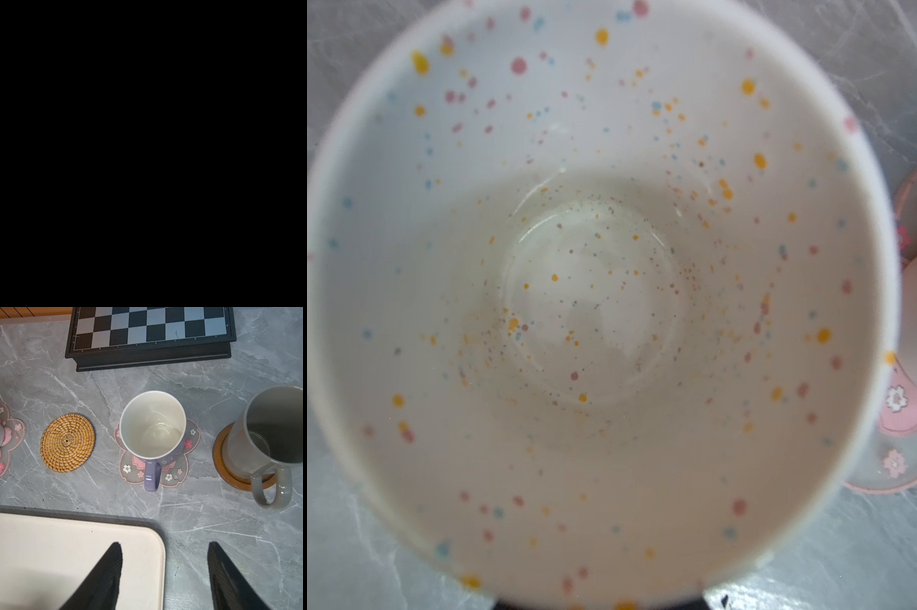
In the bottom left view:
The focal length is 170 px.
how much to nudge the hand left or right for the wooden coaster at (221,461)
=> 9.3 centimetres to the right.
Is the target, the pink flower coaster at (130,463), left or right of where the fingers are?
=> Left.
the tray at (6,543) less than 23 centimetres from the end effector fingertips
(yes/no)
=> No.
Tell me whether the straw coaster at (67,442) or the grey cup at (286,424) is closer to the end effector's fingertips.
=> The grey cup.
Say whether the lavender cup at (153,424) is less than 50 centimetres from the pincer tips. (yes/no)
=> Yes.
